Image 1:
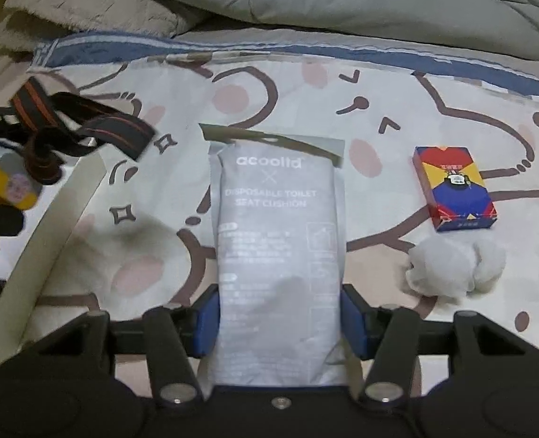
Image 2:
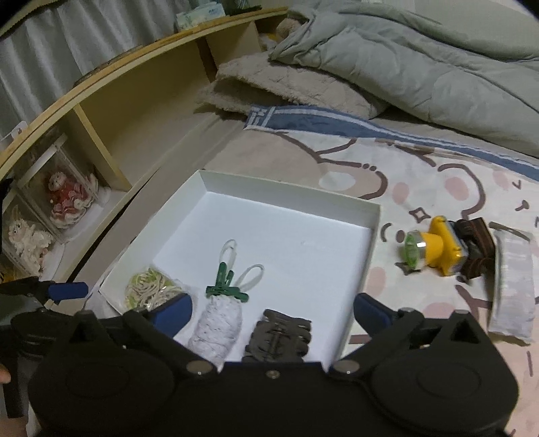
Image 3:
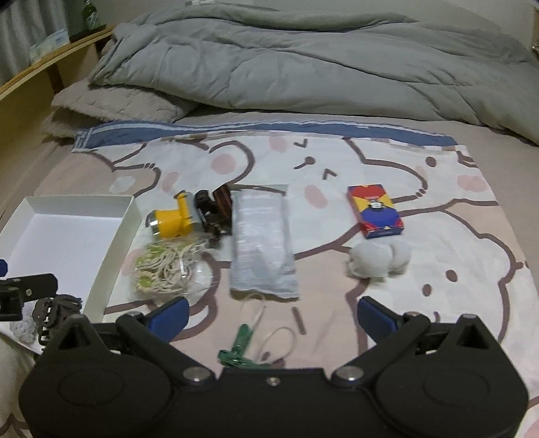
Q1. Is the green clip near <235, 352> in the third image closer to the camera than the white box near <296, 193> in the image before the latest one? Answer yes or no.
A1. Yes

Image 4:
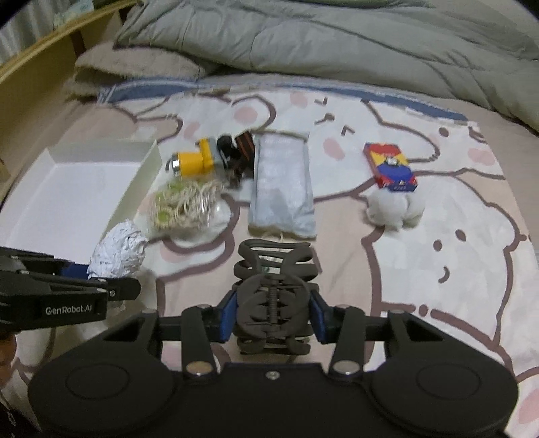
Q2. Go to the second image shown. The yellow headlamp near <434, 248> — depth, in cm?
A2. 26.4 centimeters

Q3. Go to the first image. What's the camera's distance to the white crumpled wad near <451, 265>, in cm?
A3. 21.8 centimeters

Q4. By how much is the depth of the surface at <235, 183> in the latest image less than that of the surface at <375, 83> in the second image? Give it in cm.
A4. 14.5 centimeters

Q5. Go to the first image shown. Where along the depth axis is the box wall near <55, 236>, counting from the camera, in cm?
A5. 29.6 centimeters

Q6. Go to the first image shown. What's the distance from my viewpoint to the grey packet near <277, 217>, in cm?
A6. 14.5 centimeters

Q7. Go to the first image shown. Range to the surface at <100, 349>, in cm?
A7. 7.0 centimeters

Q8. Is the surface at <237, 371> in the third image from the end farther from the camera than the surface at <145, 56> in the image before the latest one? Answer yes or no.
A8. No

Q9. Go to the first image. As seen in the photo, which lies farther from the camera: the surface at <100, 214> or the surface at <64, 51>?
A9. The surface at <64, 51>

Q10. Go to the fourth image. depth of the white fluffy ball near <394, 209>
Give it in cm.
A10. 26.8 centimeters

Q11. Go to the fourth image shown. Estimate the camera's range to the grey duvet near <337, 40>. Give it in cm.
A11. 48.7 centimeters

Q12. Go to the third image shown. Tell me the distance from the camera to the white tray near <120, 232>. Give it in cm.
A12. 33.2 centimeters

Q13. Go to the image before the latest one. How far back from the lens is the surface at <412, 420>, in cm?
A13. 3.4 centimeters

